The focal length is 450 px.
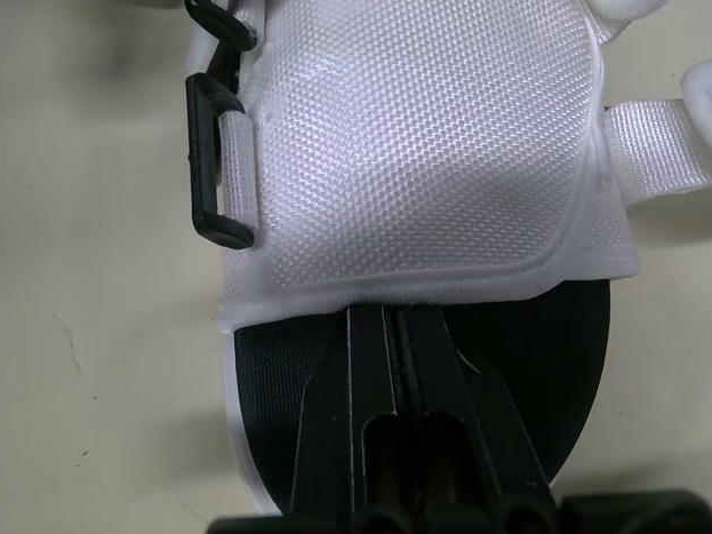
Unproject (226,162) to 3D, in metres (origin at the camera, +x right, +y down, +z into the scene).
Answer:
(-0.025, -0.020, 0.085)

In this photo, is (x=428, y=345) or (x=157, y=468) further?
(x=157, y=468)

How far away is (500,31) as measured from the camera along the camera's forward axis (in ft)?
0.31

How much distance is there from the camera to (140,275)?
11.0 centimetres

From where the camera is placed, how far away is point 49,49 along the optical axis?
13.6cm

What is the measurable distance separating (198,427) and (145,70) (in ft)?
0.36

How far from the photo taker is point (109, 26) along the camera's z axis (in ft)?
0.47

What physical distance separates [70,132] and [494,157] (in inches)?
4.60

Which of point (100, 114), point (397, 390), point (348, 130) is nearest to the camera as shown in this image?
point (397, 390)

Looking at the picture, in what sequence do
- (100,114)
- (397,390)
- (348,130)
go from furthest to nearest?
(100,114) > (348,130) > (397,390)

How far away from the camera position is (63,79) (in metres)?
0.13

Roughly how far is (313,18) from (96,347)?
0.09 meters

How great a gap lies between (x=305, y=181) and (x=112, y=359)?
0.204 ft

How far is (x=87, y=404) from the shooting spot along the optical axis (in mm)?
98

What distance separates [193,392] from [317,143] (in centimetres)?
6.2

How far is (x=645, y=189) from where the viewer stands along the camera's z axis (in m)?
0.11

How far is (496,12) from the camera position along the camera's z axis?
94 mm

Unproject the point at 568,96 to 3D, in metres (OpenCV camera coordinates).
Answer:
(0.047, -0.038, 0.097)

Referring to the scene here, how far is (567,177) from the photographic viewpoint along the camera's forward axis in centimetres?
9.4

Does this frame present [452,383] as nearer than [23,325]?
Yes

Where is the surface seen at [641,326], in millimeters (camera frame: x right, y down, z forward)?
(75, 16, 114)

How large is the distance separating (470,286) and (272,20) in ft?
0.23

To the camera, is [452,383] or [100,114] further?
[100,114]
